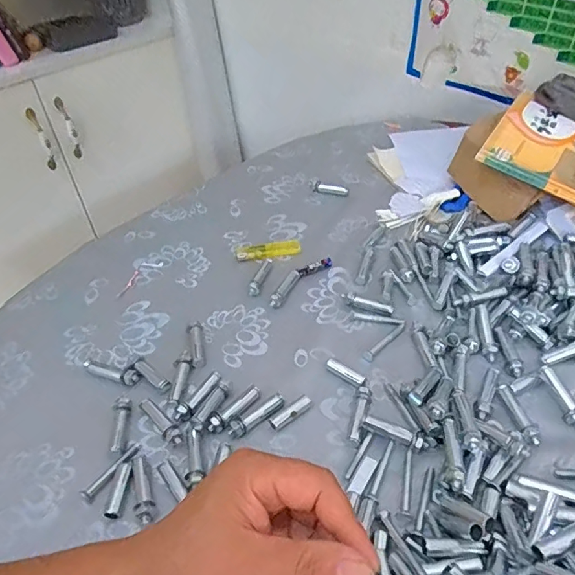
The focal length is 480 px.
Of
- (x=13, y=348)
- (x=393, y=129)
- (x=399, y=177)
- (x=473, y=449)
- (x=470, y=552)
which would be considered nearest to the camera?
(x=470, y=552)

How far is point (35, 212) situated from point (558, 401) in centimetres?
110.0

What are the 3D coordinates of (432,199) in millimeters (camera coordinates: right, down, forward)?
(182, -110, 606)

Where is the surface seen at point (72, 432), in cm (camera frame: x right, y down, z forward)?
(-18.4, 12.4, 41.3)

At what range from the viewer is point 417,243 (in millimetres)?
555

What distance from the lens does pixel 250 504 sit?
243mm

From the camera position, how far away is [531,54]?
2.252ft

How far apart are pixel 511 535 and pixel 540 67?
63.5 cm

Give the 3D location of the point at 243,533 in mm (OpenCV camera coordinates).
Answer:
(-22, 119, 234)

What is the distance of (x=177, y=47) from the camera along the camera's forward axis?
1.170 metres

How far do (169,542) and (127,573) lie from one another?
0.029 m

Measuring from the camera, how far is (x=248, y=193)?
2.188ft

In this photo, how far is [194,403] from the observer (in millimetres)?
419

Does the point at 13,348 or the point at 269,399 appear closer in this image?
the point at 269,399

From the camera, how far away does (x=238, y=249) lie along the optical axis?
0.581 m

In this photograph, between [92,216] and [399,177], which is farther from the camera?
[92,216]

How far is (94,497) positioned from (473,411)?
12.10 inches

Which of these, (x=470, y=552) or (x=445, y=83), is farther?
(x=445, y=83)

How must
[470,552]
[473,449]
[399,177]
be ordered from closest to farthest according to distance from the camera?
[470,552], [473,449], [399,177]

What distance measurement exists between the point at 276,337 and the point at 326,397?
0.085 metres

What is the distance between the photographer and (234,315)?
0.505 metres

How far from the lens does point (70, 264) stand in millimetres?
572

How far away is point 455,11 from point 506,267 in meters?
0.461
